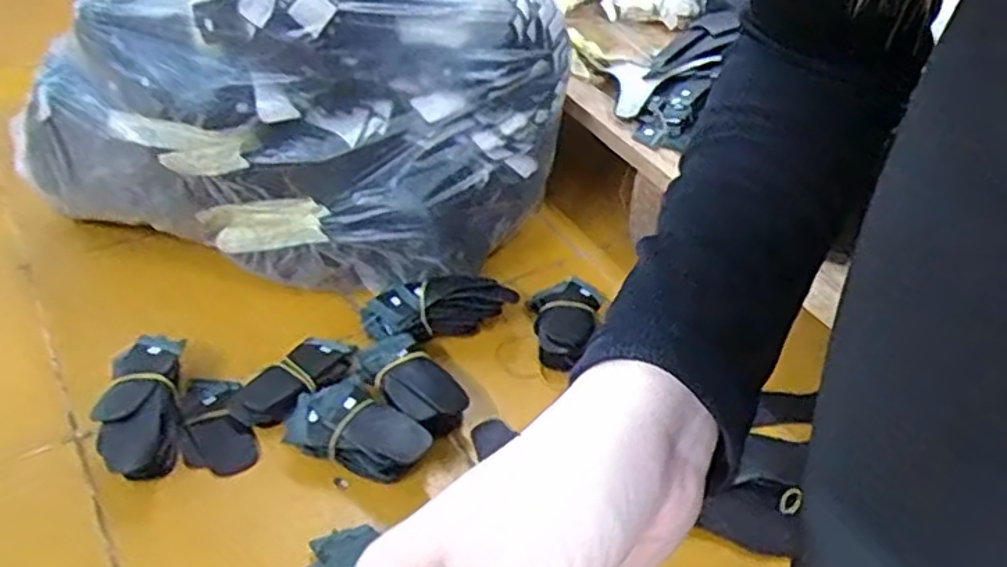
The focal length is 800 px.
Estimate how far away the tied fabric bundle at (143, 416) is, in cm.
51.9
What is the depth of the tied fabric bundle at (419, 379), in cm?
56.6
